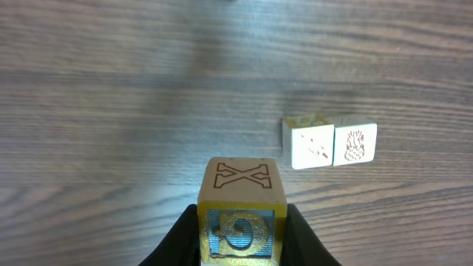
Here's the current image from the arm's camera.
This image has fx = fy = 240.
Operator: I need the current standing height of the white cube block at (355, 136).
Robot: 1.2 inches.
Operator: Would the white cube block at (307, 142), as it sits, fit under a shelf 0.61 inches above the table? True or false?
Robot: False.
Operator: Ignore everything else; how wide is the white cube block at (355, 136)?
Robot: 1.2 inches.
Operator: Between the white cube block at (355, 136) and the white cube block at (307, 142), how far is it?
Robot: 1.4 inches.
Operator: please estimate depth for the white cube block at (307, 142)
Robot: 6.5 inches.
